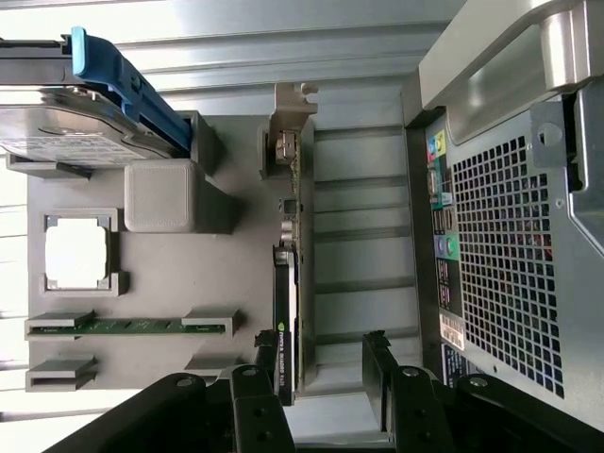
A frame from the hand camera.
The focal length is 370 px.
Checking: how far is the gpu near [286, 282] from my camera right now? 20.7 centimeters
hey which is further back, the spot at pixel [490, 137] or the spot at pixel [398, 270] The spot at pixel [398, 270]
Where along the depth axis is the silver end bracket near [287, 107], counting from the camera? 16.4 centimeters
